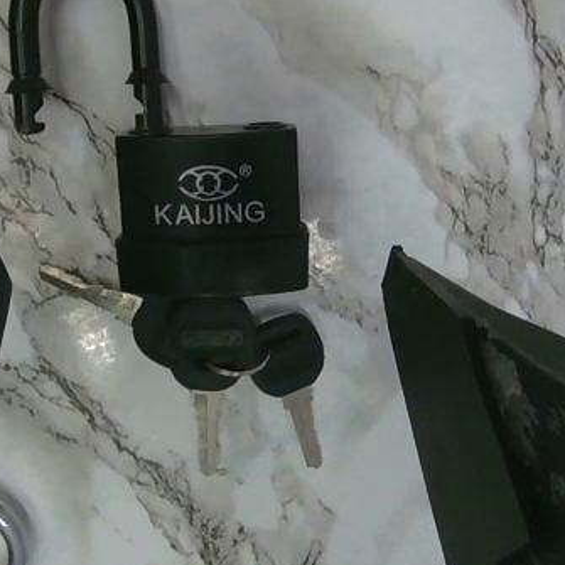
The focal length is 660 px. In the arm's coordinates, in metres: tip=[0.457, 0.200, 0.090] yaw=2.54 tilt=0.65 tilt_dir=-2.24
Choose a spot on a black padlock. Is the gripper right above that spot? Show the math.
Black padlock: pixel (213, 228)
Going straight down, the gripper lands at: (191, 227)
Offset right in the image ~ 0.006 m
Offset up in the image ~ 0.000 m
Image right, in the arm's axes = (cos(yaw), sin(yaw)) = (cos(2.54), sin(2.54)) = (-0.824, 0.566)
Image up, in the arm's axes = (-sin(yaw), cos(yaw)) = (-0.566, -0.824)
Move = offset right * image right + offset up * image up = 0.006 * (-0.824, 0.566) + 0.000 * (-0.566, -0.824) = (-0.005, 0.003) m
Target = tip + move = (0.457, 0.200) + (-0.005, 0.003) = (0.452, 0.203) m
Distance to move = sqrt((-0.005)**2 + 0.003**2) = 0.006 m
Lined up (within 0.02 m)? 0.006 < 0.02, so yes
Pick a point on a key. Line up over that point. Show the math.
Key: pixel (292, 341)
Going straight down, the gripper lands at: (191, 227)
Offset right in the image ~ 0.033 m
Offset up in the image ~ -0.046 m
Image right, in the arm's axes = (cos(yaw), sin(yaw)) = (cos(2.54), sin(2.54)) = (-0.824, 0.566)
Image up, in the arm's axes = (-sin(yaw), cos(yaw)) = (-0.566, -0.824)
Move = offset right * image right + offset up * image up = 0.033 * (-0.824, 0.566) + (-0.046) * (-0.566, -0.824) = (-0.001, 0.057) m
Target = tip + move = (0.457, 0.200) + (-0.001, 0.057) = (0.456, 0.257) m
Distance to move = sqrt((-0.001)**2 + 0.057**2) = 0.057 m
Lined up to begin with (within 0.02 m)? 0.057 >= 0.02, so no
